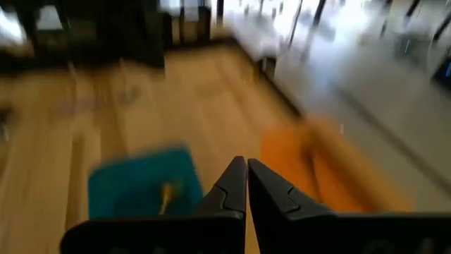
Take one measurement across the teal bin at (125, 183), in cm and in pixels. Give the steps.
Real span ~ 13.0 cm
Opposite edges: (88, 186), (198, 180)
Apparent span = sqrt((198 - 88)**2 + (186 - 180)**2) = 110 px
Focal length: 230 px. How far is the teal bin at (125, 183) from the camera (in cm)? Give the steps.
Distance from the camera = focal length * real span / apparent span = 230 * 13.0 / 110 = 27.2 cm
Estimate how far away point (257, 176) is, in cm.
8.3
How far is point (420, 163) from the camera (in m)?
1.555
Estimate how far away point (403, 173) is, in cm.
148.5
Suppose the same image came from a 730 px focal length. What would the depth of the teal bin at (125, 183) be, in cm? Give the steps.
Distance from the camera = focal length * real span / apparent span = 730 * 13.0 / 110 = 86.3 cm
